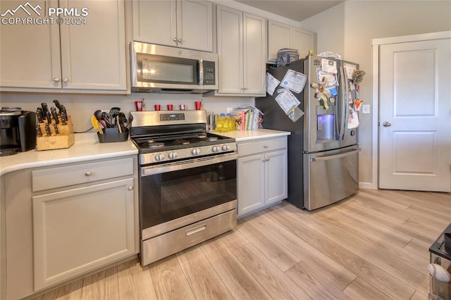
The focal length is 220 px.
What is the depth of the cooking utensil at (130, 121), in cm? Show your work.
Edges: (131, 113), (127, 127)
True size ≈ 13.7 cm
Apparent size = √((131 - 127)² + (127 - 113)²) = 15 px
Distance = focal length × true size / apparent size = 220 × 13.7 / 15 = 200.9 cm
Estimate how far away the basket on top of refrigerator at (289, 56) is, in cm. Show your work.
Edges: (277, 56), (299, 56)
True size ≈ 26.8 cm
Apparent size = 299 - 277 = 22 px
Distance = focal length × true size / apparent size = 220 × 26.8 / 22 = 268.0 cm
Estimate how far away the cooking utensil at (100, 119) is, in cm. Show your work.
Edges: (98, 109), (104, 128)
True size ≈ 15.9 cm
Apparent size = √((104 - 98)² + (128 - 109)²) = 20 px
Distance = focal length × true size / apparent size = 220 × 15.9 / 20 = 174.9 cm
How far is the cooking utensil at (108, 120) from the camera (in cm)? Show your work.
Edges: (103, 111), (113, 127)
True size ≈ 15.6 cm
Apparent size = √((113 - 103)² + (127 - 111)²) = 19 px
Distance = focal length × true size / apparent size = 220 × 15.6 / 19 = 180.6 cm
